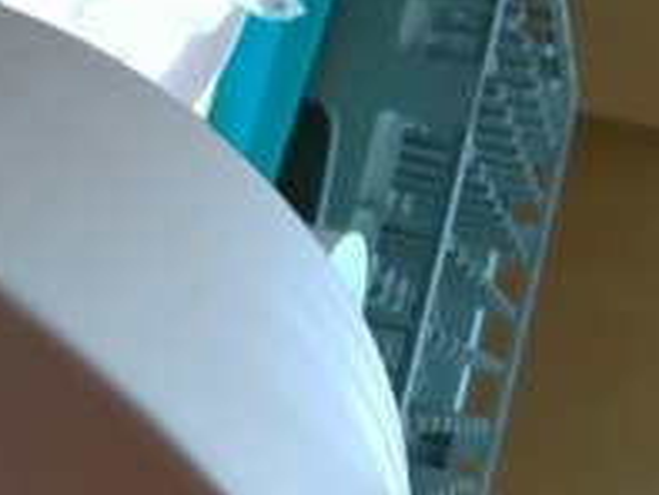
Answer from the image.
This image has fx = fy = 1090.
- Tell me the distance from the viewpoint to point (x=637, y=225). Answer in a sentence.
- From the lens, point (x=637, y=225) is about 1.240 m away.
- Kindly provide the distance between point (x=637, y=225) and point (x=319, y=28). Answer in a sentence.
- The straight-line distance between point (x=637, y=225) and point (x=319, y=28) is 0.777 m.
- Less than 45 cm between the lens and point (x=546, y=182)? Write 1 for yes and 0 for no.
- 0
